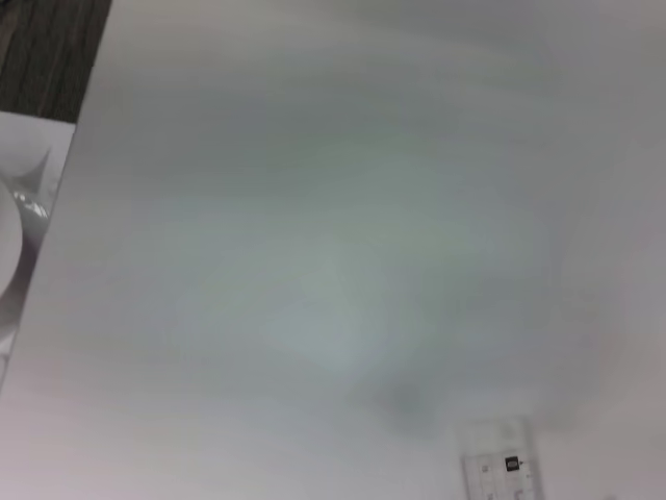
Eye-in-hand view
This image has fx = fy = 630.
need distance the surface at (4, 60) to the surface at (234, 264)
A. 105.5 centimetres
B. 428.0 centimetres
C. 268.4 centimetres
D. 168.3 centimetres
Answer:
A
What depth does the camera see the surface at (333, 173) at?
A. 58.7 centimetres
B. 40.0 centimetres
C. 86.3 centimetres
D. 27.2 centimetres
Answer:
D
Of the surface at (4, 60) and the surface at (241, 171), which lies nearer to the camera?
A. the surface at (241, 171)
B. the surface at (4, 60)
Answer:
A
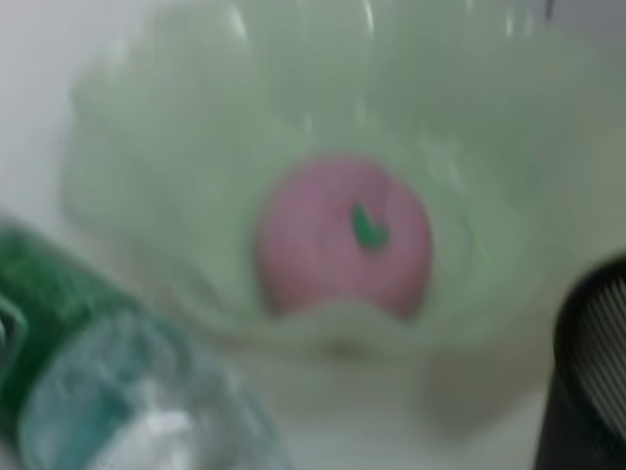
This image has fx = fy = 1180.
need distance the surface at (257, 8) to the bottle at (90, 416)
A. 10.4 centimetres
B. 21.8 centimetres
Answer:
B
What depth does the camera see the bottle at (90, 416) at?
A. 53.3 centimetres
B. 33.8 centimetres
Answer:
B
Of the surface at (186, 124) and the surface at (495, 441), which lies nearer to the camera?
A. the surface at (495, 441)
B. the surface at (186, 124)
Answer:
A
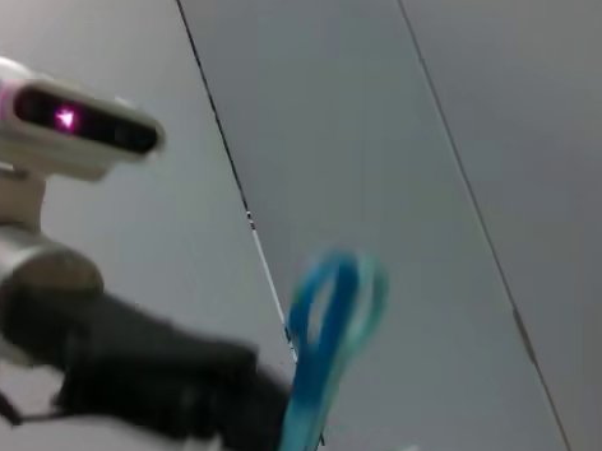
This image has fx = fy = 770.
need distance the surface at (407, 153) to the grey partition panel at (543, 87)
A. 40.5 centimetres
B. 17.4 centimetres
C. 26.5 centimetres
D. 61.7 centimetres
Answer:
B
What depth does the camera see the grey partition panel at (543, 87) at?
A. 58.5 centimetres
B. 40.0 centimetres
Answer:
A
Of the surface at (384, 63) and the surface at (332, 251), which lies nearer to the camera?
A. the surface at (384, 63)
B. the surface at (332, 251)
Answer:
A
